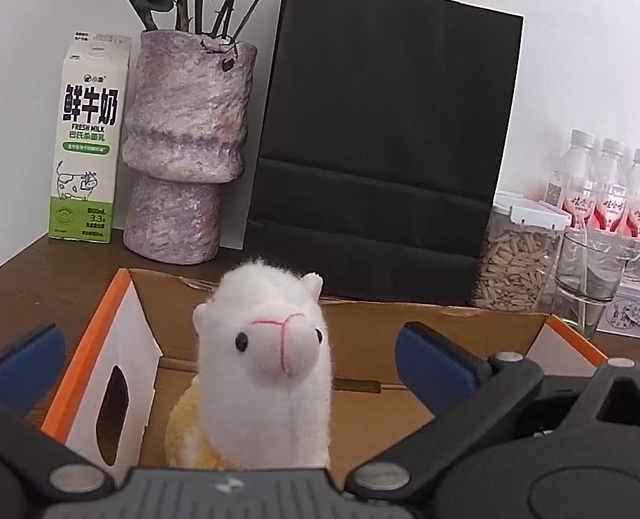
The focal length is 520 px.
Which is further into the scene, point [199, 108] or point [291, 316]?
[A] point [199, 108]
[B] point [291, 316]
A

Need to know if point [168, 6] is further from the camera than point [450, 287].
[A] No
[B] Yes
A

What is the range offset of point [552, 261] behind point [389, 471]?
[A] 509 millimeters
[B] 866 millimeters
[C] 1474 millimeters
A

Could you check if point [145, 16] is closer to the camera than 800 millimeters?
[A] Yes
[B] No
A

